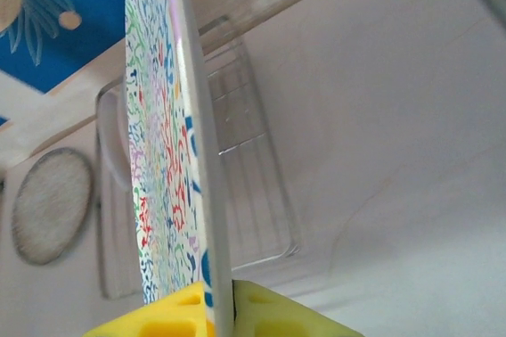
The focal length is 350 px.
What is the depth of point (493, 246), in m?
0.393
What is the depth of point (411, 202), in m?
0.449
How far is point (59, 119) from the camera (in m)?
0.830
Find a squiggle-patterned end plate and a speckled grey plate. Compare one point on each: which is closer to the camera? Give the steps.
Squiggle-patterned end plate: at (178, 186), depth: about 13.6 cm
Speckled grey plate: at (52, 205), depth: about 79.2 cm
Comparison: 13.6 < 79.2
Closer to the camera: squiggle-patterned end plate
